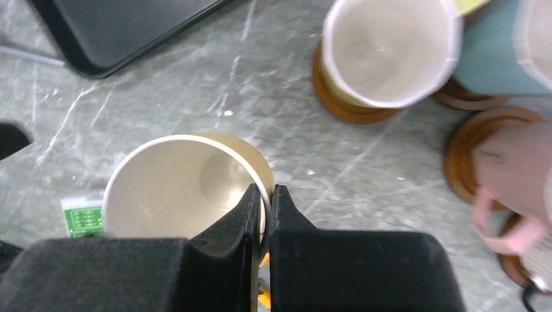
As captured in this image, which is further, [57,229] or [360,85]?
[57,229]

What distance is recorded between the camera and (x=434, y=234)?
316 millimetres

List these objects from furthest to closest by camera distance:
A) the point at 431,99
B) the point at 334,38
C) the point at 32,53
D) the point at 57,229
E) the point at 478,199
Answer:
the point at 57,229
the point at 32,53
the point at 431,99
the point at 478,199
the point at 334,38

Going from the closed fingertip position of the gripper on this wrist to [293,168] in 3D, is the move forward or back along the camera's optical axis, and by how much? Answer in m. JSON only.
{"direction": "forward", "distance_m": 0.168}

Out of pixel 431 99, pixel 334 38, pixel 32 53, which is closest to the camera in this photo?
pixel 334 38

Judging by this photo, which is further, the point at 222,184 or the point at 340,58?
the point at 340,58

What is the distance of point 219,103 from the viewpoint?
31.2 cm

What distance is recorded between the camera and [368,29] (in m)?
0.222

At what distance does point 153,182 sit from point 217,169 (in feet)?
0.164

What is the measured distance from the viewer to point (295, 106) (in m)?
0.305

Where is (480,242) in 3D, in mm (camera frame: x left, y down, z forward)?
(-224, 99, 313)

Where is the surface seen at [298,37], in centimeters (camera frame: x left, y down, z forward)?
(-1.8, -12.2, 29.4)

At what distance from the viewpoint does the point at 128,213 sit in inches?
5.62

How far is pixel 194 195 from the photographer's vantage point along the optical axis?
190 mm

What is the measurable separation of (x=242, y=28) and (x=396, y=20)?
0.551 ft

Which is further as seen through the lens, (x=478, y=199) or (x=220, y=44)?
(x=220, y=44)

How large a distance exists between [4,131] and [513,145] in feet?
1.087

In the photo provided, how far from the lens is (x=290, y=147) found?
31.3 centimetres

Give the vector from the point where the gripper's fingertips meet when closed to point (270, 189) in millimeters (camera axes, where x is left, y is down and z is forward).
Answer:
(-1, -3, -18)

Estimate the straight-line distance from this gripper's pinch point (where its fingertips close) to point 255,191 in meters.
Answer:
0.023

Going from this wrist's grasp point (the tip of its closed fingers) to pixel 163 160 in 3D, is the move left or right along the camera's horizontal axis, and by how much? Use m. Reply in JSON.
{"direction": "left", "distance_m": 0.058}

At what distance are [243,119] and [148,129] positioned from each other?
112 millimetres

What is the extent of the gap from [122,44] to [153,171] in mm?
229

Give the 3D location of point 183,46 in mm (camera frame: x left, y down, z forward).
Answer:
(106, -117, 305)

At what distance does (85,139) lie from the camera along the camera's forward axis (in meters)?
0.331

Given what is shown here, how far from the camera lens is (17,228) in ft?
1.177

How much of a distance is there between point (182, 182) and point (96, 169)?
0.223 m
